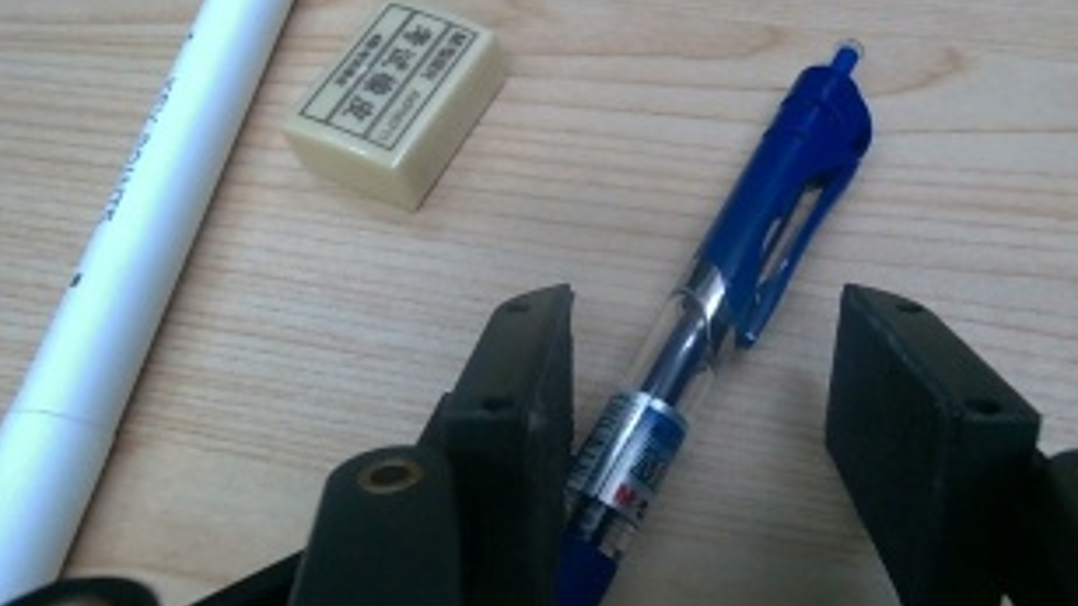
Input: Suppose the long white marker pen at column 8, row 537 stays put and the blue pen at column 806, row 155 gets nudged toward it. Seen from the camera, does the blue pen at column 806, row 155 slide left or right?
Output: Left
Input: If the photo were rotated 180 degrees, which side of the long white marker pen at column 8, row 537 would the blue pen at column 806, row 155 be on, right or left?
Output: Left
